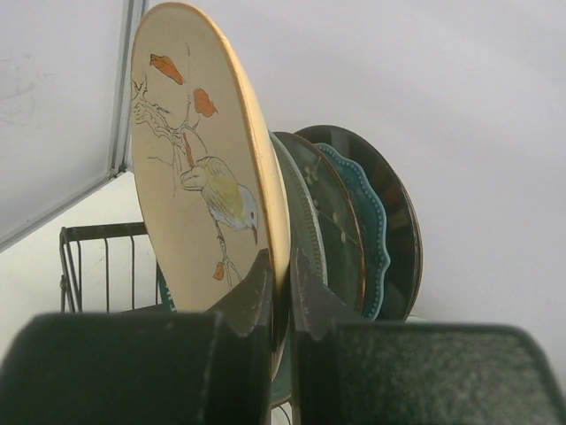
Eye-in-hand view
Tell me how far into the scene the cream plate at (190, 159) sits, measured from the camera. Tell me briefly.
Around 20.2 centimetres.
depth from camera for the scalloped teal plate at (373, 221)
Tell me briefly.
About 26.8 centimetres.
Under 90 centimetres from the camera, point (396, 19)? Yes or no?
Yes.
